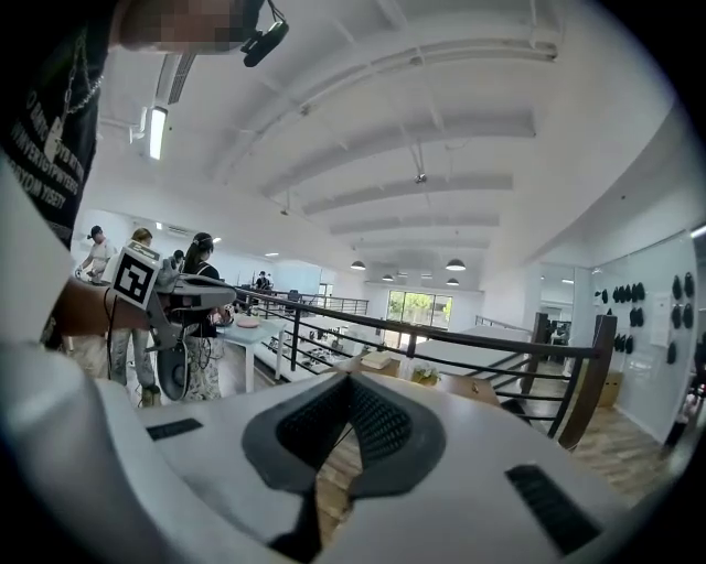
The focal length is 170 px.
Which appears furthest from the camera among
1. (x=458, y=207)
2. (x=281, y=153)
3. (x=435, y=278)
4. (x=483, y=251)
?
(x=435, y=278)

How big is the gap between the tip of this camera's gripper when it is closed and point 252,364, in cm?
147.6

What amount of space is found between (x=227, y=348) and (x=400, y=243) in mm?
5997

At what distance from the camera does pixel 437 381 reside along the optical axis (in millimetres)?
885

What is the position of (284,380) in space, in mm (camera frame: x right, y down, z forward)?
(-849, 1148, 1798)

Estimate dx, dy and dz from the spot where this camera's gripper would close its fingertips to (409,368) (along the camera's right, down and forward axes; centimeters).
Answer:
(33.8, 43.0, 79.4)

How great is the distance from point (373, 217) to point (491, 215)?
3.339 meters

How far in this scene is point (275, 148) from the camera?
228.4cm

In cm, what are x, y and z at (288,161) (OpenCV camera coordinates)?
(-126.3, -244.0, 266.9)

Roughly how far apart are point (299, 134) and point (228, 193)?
2.506 m

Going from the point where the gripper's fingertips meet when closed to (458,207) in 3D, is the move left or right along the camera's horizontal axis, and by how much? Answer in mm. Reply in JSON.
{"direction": "right", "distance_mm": 2616}

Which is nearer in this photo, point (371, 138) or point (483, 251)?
point (371, 138)

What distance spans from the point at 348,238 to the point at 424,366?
5.664 metres

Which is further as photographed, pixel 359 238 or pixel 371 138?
pixel 359 238

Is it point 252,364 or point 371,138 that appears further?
point 371,138

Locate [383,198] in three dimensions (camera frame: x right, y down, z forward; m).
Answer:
(0.697, -2.067, 3.612)

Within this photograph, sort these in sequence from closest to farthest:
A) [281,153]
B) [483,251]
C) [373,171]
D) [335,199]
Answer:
[281,153] → [373,171] → [335,199] → [483,251]

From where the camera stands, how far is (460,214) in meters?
3.776

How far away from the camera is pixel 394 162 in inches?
102.26

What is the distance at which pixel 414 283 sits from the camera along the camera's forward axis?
637.3 centimetres

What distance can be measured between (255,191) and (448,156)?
440.6 centimetres

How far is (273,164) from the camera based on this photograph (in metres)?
2.722

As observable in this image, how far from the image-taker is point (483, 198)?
2925 millimetres

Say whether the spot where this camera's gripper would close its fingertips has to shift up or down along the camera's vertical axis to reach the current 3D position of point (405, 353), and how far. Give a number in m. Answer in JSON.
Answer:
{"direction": "down", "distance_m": 0.485}

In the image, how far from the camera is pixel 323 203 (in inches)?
174.76

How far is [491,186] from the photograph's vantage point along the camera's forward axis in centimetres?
240.1

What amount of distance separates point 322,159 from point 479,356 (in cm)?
418.8
